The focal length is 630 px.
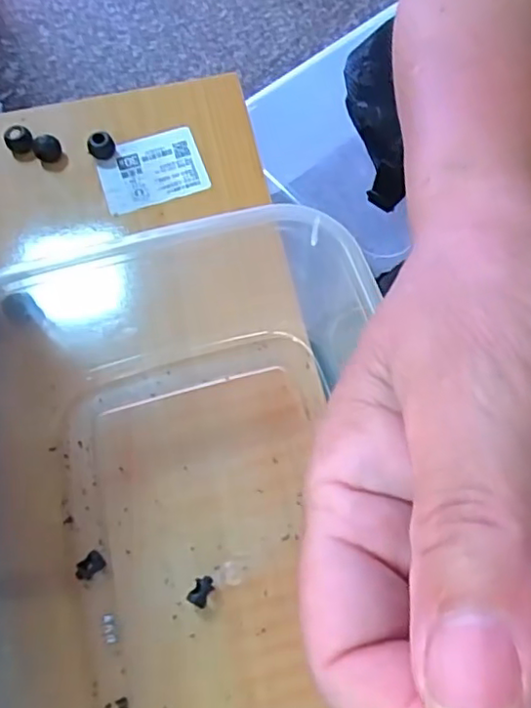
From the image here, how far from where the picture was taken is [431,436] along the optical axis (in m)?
0.114

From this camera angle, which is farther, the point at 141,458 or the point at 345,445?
the point at 141,458

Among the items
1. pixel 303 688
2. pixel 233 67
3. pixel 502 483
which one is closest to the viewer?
pixel 502 483

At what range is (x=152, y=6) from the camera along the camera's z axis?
116.2 cm

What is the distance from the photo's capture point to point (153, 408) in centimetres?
30.6

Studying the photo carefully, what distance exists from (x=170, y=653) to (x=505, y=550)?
0.205 meters

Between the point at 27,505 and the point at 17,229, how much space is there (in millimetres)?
214

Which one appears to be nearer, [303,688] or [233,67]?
[303,688]

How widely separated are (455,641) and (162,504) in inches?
8.12

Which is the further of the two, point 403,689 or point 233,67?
point 233,67

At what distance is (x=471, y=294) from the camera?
0.125 m

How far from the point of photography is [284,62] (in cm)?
106.8

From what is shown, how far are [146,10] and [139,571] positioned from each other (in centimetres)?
116.1

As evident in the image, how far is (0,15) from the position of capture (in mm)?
1185

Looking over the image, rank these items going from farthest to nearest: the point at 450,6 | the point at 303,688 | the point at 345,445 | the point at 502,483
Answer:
the point at 303,688 → the point at 450,6 → the point at 345,445 → the point at 502,483

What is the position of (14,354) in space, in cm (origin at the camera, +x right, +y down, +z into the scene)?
(-12.4, 0.0, 31.2)

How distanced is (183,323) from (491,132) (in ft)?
0.602

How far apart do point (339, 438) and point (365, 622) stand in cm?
3.5

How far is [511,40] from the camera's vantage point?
0.688 feet

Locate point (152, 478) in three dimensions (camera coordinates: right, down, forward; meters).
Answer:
(-0.052, 0.057, 0.292)

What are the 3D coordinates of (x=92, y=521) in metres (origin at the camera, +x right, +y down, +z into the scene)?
(-0.078, 0.076, 0.288)

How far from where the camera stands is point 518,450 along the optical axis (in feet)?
0.349

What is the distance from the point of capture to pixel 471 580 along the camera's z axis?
0.098 metres
